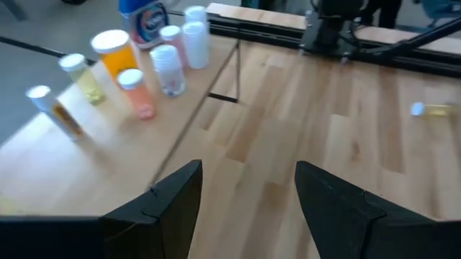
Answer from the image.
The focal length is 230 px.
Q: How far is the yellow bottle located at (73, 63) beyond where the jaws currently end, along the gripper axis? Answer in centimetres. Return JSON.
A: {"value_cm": 18.8}
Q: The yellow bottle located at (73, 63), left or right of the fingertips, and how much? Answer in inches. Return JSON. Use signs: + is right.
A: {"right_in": -7.9}
